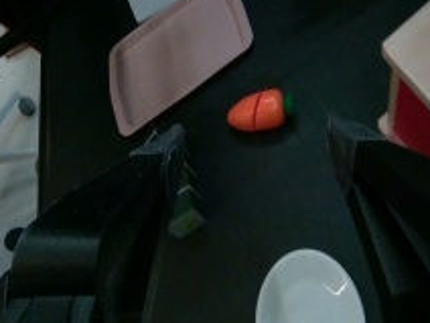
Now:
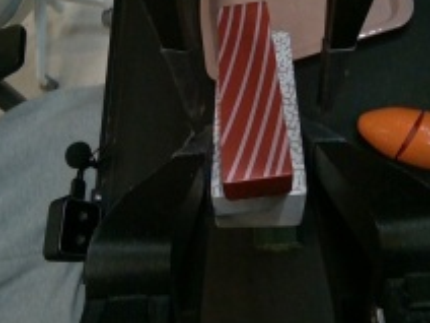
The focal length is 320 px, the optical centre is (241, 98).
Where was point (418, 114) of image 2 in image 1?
[258, 94]
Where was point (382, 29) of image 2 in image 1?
[237, 54]
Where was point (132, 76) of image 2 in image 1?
[61, 166]
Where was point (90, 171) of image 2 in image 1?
hidden
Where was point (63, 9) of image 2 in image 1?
out of view
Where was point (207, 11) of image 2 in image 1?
[116, 91]
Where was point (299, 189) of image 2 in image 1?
moved
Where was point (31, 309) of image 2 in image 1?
out of view
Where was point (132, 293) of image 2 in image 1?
on the gripper
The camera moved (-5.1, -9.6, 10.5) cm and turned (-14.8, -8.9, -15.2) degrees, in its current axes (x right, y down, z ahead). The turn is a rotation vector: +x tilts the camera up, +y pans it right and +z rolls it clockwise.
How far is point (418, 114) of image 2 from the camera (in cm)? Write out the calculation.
Same point in image 1: (258, 94)
Lens distortion: small
Corrected for the turn = (258, 94) rotated by (14.8, 8.9, 15.2) degrees = (322, 21)
Parallax in x = 322 - 418 = -96 px
Pixels from centre = 322 - 241 = 81 px
Depth = (focal length · move right - pixels from centre · move ahead) / parallax = (320 · (-5.1) - 81 · 10.5) / (-96) = (-1632 - 850.5) / (-96) = -2482.5 / (-96) = 25.9 cm
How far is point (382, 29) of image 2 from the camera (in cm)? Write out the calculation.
Same point in image 1: (237, 54)
Lens distortion: small, but non-square pixels can throw off triangulation
Estimated depth ≈ 30.8 cm
